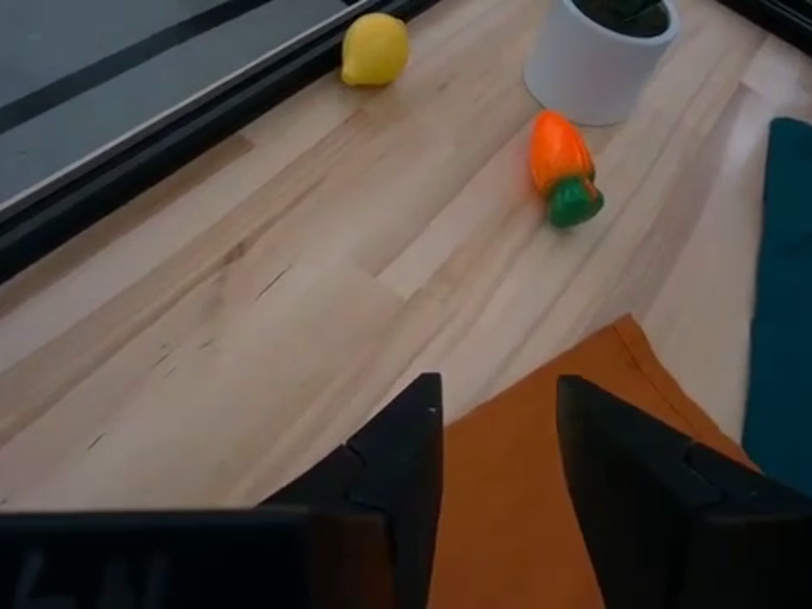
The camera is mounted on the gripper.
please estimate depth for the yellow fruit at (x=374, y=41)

0.368 m

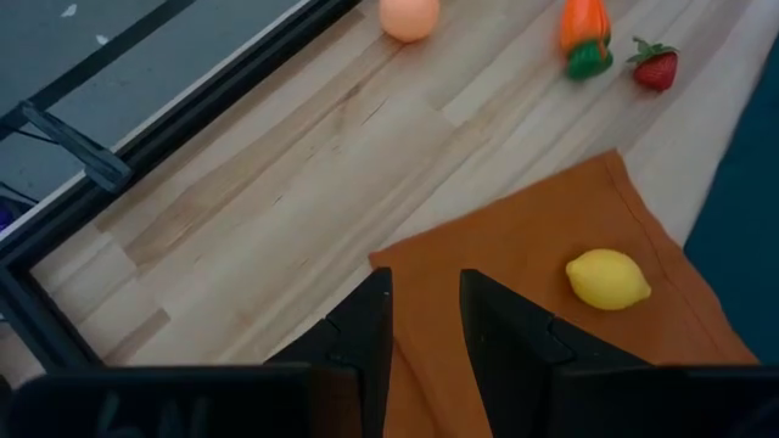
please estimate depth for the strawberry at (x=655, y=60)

0.338 m

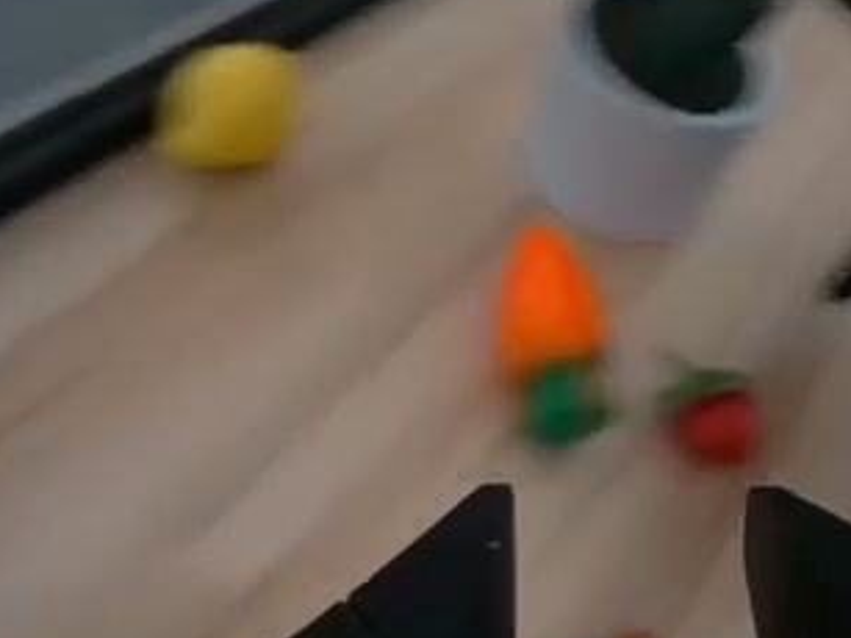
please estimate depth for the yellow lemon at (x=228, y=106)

0.336 m

